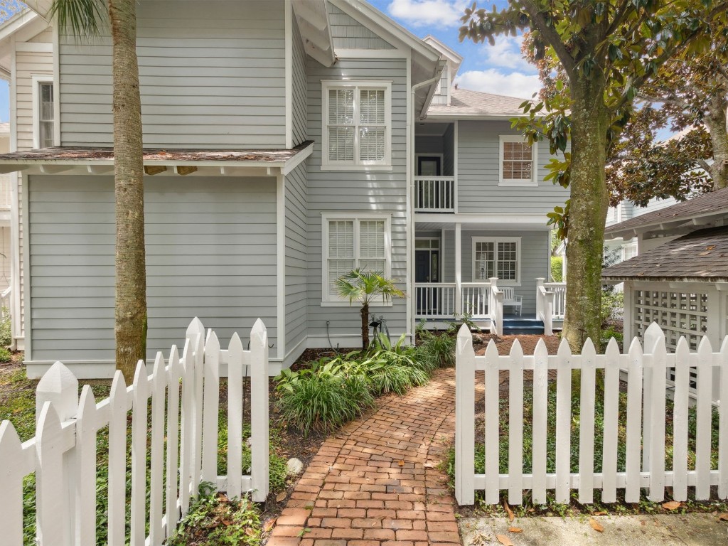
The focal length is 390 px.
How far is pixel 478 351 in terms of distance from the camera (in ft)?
27.5

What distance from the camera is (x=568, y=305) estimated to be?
4332 mm

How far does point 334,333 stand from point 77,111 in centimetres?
613

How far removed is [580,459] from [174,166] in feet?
20.5

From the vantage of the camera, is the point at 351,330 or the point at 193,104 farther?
the point at 351,330

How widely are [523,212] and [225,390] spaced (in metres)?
9.45

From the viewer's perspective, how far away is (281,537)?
8.40 ft

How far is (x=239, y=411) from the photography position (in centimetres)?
275

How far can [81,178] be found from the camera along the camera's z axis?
6654 mm

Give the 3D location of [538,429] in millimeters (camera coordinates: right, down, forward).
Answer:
(1242, 1108, 2708)

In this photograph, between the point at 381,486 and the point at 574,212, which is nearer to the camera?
the point at 381,486

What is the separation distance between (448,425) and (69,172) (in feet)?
22.6

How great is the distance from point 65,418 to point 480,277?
39.8 ft

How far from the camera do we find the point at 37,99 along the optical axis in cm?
855

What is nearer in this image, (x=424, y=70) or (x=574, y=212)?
(x=574, y=212)

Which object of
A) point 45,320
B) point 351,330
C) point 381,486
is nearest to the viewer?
point 381,486

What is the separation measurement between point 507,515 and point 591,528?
533mm

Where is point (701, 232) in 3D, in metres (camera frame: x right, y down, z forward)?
(5.39, -0.64, 5.97)

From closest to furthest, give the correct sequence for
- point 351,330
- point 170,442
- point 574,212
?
point 170,442 < point 574,212 < point 351,330

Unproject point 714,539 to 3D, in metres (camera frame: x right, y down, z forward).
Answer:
(2.25, 1.71, 2.40)

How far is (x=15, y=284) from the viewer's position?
28.1 ft

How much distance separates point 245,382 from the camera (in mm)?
5914

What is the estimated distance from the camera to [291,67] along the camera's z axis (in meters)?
6.95
